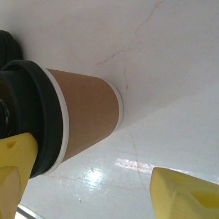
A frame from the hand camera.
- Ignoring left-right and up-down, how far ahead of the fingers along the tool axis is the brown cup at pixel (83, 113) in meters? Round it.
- ~0.07 metres
